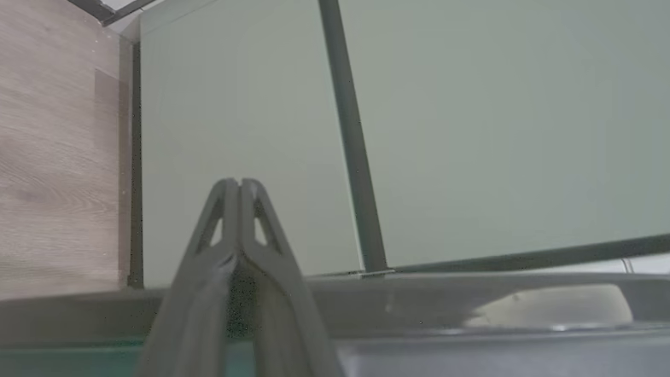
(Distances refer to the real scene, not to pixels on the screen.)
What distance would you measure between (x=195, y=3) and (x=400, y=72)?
407 mm

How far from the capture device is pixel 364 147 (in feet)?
1.82

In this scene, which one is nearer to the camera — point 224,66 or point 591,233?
point 591,233

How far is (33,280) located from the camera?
1.941ft

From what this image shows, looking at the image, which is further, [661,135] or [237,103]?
[237,103]

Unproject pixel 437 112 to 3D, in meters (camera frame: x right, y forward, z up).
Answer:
(0.120, 0.528, 0.093)

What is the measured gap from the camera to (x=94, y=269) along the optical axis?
70.9 cm

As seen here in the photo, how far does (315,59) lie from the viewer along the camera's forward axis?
1.963 ft

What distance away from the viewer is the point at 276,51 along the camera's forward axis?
624 mm

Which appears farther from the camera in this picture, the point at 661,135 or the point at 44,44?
the point at 44,44

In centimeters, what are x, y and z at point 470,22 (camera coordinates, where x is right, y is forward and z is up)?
(16.3, 52.8, 20.2)

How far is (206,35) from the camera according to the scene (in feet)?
2.23

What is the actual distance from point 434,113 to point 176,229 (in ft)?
1.35

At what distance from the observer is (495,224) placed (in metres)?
0.49

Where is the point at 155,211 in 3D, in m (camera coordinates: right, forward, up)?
(-0.292, 0.658, -0.041)

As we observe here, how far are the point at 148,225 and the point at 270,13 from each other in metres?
0.40

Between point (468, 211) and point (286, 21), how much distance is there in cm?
37.5

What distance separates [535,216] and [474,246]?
6.7 centimetres

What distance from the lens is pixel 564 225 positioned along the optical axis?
0.47 metres

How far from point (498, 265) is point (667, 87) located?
0.24m

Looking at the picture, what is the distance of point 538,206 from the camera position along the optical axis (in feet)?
1.57
